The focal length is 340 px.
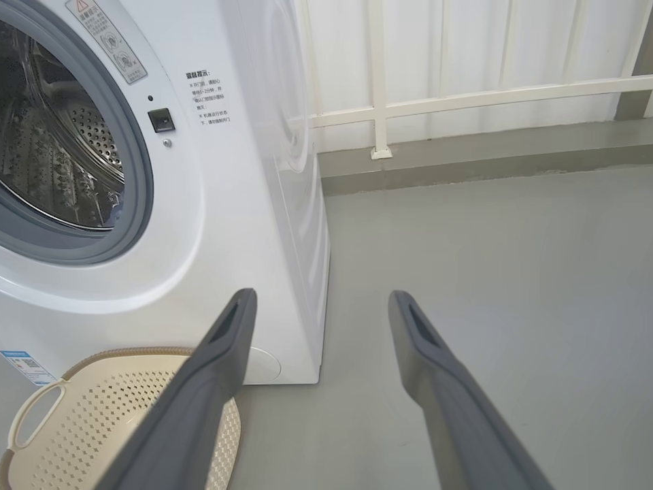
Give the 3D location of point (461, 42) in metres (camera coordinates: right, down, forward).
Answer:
(0.392, -0.588, 0.975)

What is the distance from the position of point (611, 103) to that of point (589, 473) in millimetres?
1202

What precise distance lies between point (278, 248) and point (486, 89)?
39.15 inches

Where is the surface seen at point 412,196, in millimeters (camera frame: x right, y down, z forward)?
(269, -152, 1062)

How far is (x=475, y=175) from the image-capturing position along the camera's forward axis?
1.109 m

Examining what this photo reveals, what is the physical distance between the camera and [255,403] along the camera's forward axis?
53.6 cm

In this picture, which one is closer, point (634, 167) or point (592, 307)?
point (592, 307)

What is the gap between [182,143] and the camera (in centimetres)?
32.9

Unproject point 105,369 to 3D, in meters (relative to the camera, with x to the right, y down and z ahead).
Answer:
(-0.347, 0.196, 0.505)

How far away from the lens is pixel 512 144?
1111 millimetres

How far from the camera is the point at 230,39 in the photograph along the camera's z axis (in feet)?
0.879

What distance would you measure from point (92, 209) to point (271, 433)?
480mm

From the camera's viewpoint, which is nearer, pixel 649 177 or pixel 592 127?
pixel 649 177

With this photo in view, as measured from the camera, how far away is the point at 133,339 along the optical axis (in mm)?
494

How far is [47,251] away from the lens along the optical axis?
1.402ft

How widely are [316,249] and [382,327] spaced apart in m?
0.196

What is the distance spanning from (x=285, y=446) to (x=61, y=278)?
39.9 cm

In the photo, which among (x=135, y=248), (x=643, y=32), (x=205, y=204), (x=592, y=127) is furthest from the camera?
(x=592, y=127)

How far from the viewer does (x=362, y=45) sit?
951 millimetres

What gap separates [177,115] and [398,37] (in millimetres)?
881

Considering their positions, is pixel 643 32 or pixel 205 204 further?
pixel 643 32

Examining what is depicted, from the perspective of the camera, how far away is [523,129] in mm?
1183

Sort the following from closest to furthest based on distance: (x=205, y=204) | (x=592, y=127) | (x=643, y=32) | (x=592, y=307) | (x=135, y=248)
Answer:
1. (x=205, y=204)
2. (x=135, y=248)
3. (x=592, y=307)
4. (x=643, y=32)
5. (x=592, y=127)
